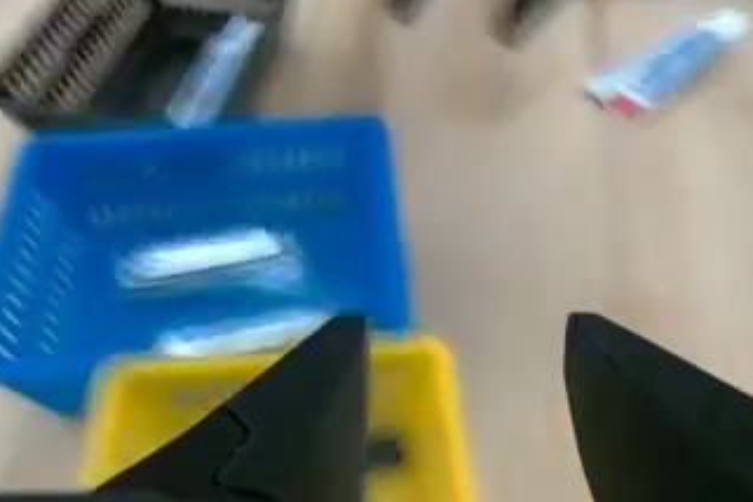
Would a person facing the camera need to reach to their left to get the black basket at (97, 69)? No.
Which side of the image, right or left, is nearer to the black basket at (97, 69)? Left.
